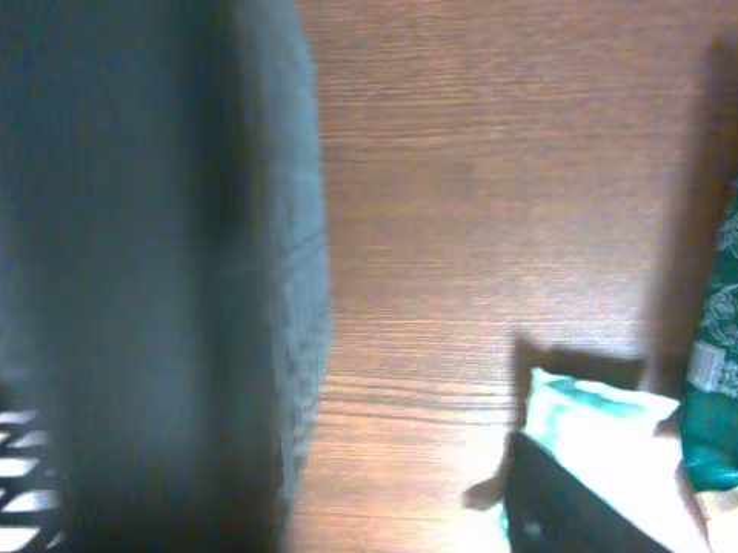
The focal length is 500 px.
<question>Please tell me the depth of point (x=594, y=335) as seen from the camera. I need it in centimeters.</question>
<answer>30.7</answer>
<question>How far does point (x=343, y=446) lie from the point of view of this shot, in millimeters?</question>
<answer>336</answer>
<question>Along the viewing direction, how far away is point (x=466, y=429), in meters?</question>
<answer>0.325</answer>
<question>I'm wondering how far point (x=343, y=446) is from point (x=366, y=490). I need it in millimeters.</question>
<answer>36</answer>
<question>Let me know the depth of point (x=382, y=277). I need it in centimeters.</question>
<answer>31.4</answer>
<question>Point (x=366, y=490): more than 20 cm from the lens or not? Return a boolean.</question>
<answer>true</answer>
